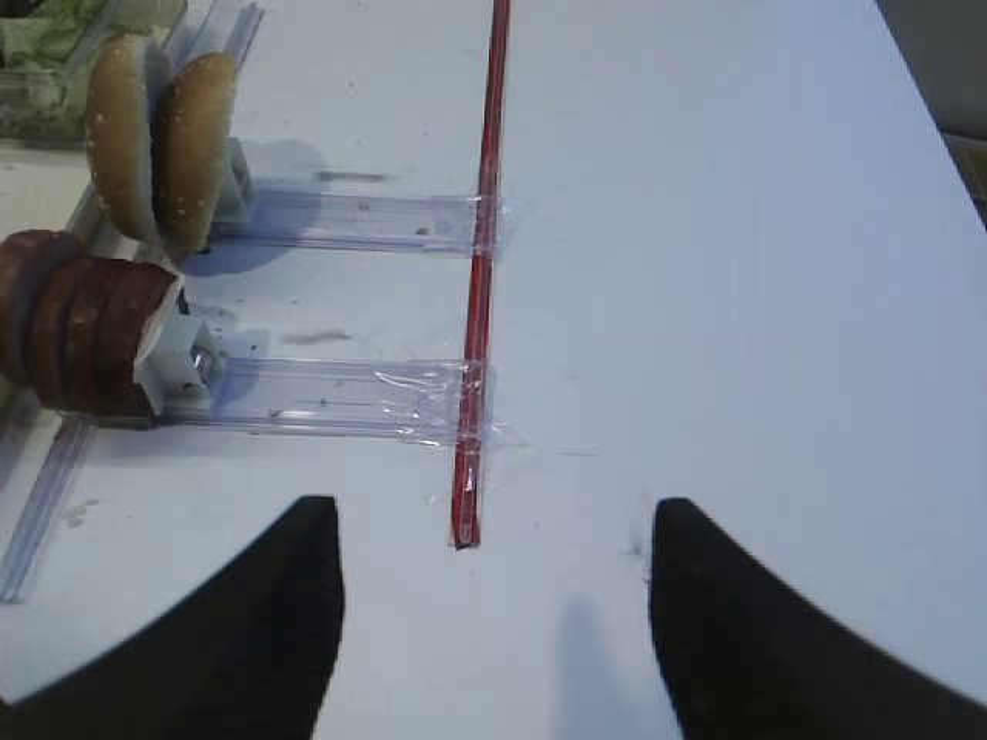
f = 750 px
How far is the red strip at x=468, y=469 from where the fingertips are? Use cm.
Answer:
The fingertips are 19.8 cm from the red strip at x=468, y=469.
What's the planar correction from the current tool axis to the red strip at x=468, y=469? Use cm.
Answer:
To line the gripper up with the red strip at x=468, y=469 in its own frame, it should move 1.1 cm to the left and 9.0 cm down.
